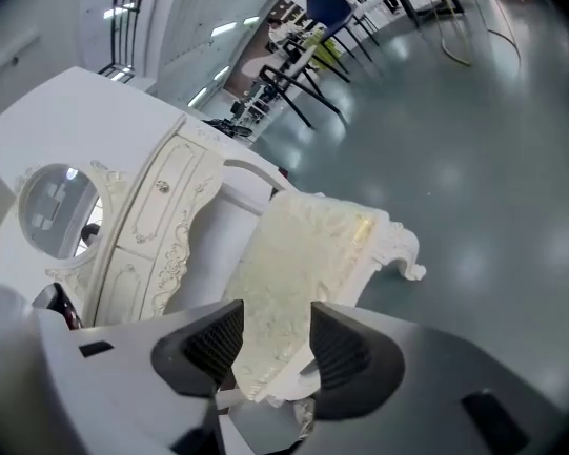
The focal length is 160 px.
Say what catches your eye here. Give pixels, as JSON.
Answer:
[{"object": "scrolled leg", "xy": [406, 261]}]

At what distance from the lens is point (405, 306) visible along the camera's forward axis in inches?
14.48

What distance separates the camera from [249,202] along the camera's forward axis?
98.4cm

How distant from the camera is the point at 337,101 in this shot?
116.8cm

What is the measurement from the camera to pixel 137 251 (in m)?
0.340

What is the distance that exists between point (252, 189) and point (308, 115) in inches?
46.46

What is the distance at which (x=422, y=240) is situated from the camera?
16.28 inches

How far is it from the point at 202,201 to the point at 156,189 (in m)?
0.145

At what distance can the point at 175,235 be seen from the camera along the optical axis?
40.6cm

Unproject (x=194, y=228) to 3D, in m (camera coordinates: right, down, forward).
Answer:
(-0.471, 0.006, 0.757)

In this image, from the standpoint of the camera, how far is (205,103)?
4.499 m

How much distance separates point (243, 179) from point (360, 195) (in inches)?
28.32

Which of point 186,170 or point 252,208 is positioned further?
point 252,208

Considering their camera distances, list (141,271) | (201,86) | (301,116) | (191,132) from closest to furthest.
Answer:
(141,271), (191,132), (301,116), (201,86)

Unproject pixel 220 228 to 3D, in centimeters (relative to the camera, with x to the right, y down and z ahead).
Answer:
(-36.6, 0.6, 86.6)

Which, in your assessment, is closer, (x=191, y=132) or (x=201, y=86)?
(x=191, y=132)

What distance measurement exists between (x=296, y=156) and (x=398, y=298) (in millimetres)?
1290

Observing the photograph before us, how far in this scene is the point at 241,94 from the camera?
5.236 metres
